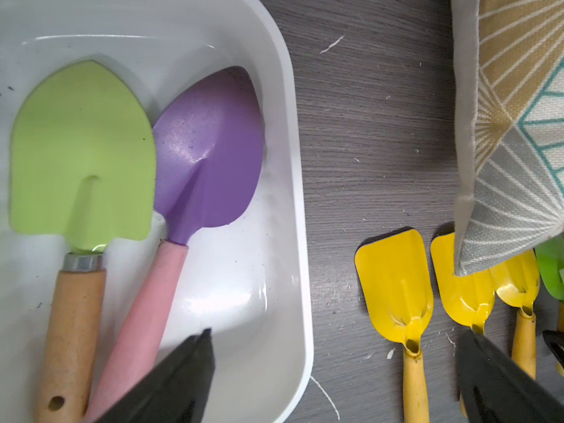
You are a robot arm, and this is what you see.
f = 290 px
Would you say the white storage box at 294,155 or the green-bladed shovel at 552,267 is farther from the camera?
Options: the white storage box | the green-bladed shovel
the green-bladed shovel
From this vantage point, how far off is the purple-bladed shovel at 209,151?
Options: 32.5cm | 19.0cm
19.0cm
Next, the distance between the purple-bladed shovel at 209,151 and the white storage box at 294,155.
Options: 9.7cm | 6.3cm | 15.0cm
6.3cm
Tell me the distance from the camera to the surface at 493,406.
Options: 7.2cm | 13.5cm
7.2cm
Not the pixel distance, the real one: how far is the surface at 338,84 from the green-bladed shovel at 552,267?
Options: 30.7cm | 18.5cm
30.7cm
From the camera's viewpoint, is the surface at 219,25 closer in than the surface at 186,237?
Options: Yes | No
Yes
